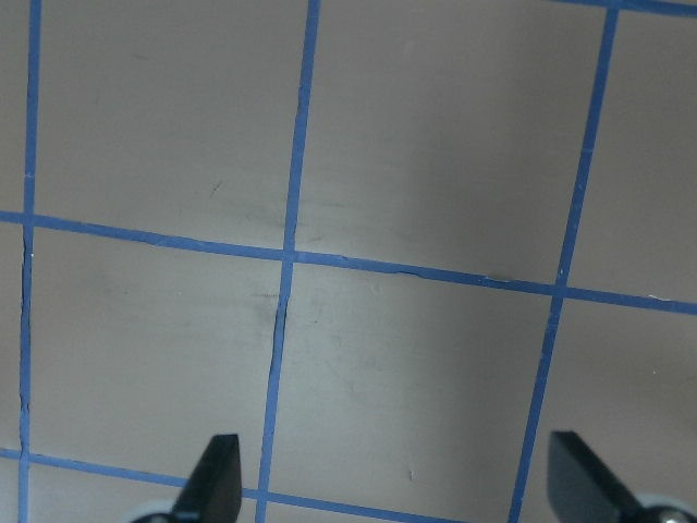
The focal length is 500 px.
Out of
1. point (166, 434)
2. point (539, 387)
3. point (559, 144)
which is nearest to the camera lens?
point (559, 144)

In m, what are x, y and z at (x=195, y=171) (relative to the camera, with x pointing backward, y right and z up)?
(-0.444, -0.139, 0.078)

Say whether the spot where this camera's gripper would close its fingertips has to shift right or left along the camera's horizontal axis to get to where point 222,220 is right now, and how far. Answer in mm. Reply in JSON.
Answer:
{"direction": "left", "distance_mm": 128}

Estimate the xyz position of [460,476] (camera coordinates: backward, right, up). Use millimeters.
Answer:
(-475, 101, -204)

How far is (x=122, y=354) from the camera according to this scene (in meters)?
0.476

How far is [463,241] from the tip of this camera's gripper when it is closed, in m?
0.301

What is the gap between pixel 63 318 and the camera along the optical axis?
474mm

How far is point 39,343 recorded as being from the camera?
0.479 meters

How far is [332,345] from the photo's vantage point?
46.2 centimetres

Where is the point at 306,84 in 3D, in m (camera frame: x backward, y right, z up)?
(-0.427, -0.040, 0.149)

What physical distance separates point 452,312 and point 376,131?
17.2 cm

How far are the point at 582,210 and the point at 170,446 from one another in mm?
438

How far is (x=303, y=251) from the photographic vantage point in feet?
1.475

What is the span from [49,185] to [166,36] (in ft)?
0.560

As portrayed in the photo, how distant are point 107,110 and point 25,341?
23.4cm

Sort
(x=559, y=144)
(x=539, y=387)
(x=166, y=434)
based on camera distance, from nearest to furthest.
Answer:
1. (x=559, y=144)
2. (x=539, y=387)
3. (x=166, y=434)

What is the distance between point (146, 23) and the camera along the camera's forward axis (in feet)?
1.400

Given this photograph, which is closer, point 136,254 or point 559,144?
point 559,144

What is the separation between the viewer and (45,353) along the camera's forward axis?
48.1 centimetres

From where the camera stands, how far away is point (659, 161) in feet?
1.376

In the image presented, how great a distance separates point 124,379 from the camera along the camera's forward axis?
48.0cm

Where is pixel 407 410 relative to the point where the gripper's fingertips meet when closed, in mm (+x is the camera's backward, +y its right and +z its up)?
(-307, 39, -80)

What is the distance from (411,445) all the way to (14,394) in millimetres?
388

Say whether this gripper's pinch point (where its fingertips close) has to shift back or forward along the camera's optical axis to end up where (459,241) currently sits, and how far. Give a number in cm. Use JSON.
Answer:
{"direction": "forward", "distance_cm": 27.9}

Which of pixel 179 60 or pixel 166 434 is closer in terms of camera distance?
pixel 179 60

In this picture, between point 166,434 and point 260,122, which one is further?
point 166,434

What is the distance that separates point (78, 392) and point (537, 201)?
46.2 cm
